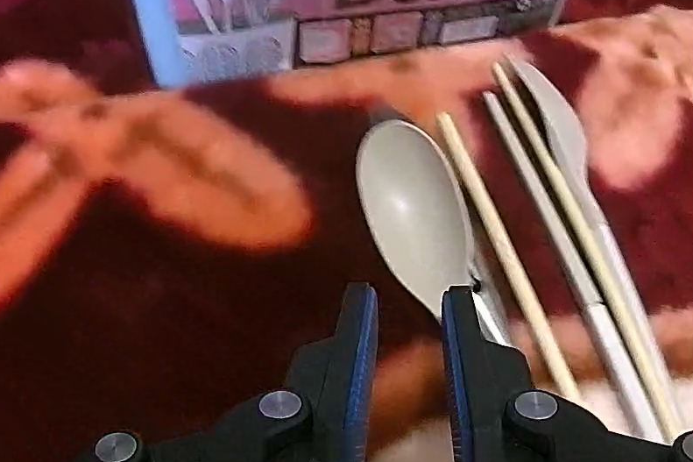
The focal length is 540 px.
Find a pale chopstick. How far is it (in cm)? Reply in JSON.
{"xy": [477, 188], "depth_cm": 17.3}
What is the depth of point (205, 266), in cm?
14.8
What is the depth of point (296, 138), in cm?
18.0
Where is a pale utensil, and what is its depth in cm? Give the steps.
Pixel: (413, 208)
Edges: (372, 234), (462, 202)
Apparent span = √((462 − 372)² + (234 − 202)²) = 96 px
Real span ≈ 2.8 cm
Depth = focal length × real span ÷ apparent span = 540 × 2.8 ÷ 96 = 15.8 cm
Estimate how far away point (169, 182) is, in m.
0.16
